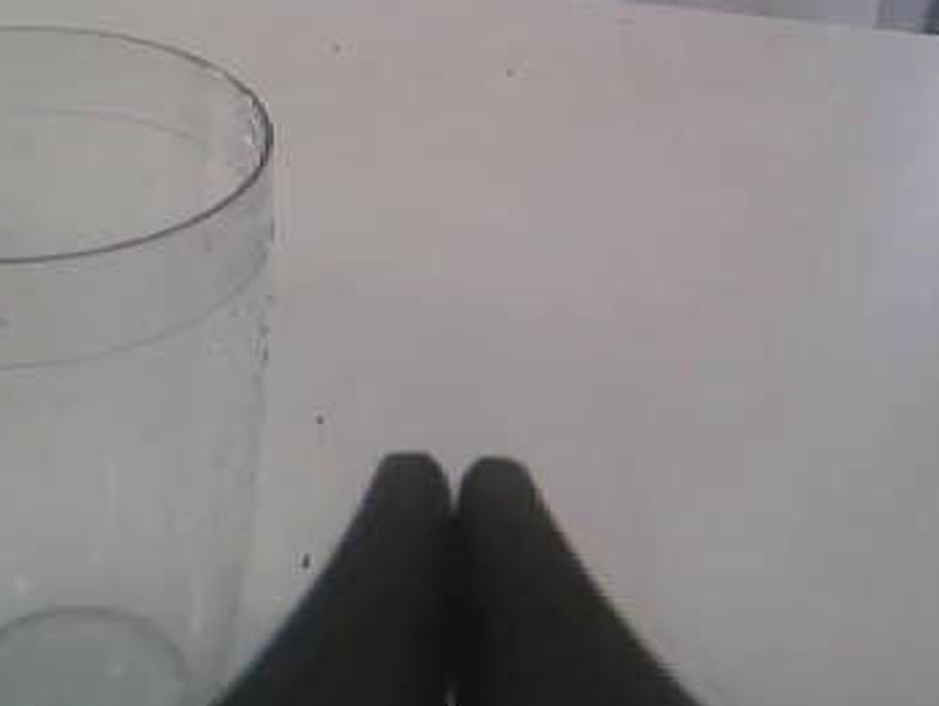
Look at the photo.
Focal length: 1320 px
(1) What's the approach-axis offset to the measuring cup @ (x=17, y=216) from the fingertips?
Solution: 15.3 centimeters.
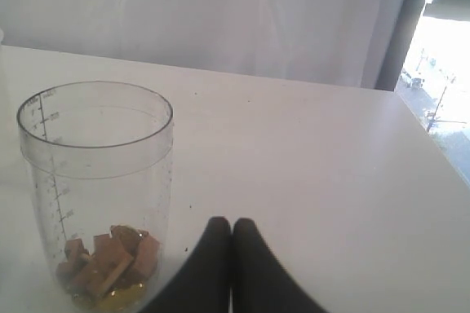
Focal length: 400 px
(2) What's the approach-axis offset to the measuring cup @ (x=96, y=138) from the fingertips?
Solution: 15.0 centimeters.
